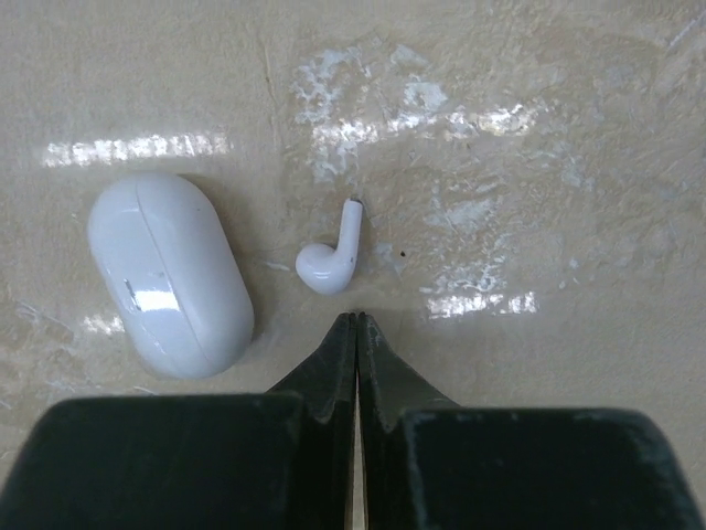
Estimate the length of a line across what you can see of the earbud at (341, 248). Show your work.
Actual size ≈ 2.4 cm
Edge pixels: (309, 285), (360, 228)
Size in pixels = sqrt((360 - 309)^2 + (285 - 228)^2) = 76 px
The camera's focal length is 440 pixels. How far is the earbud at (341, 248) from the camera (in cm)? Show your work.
Depth = focal length * actual size / size in pixels = 440 * 2.4 / 76 = 13.9 cm
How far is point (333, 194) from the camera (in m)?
0.143
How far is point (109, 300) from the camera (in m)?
0.152
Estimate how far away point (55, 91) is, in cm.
13.9
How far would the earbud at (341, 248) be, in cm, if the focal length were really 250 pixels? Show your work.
Depth = focal length * actual size / size in pixels = 250 * 2.4 / 76 = 7.9 cm
